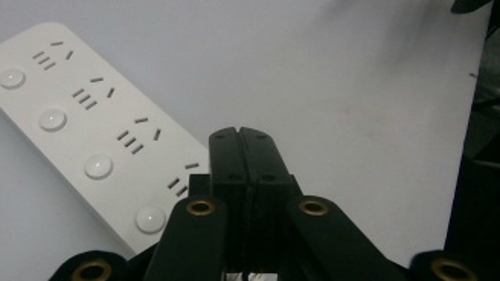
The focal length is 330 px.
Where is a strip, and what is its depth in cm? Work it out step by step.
Position in the image: (81, 125)
Edges: (52, 163), (132, 84)
Size in pixels = sqrt((132 - 52)^2 + (163 - 84)^2) = 112 px
Real size: about 6.7 cm
Depth = focal length * real size / size in pixels = 330 * 6.7 / 112 = 19.7 cm
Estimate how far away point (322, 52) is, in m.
0.27
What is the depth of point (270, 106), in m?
0.24
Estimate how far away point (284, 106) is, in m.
0.25
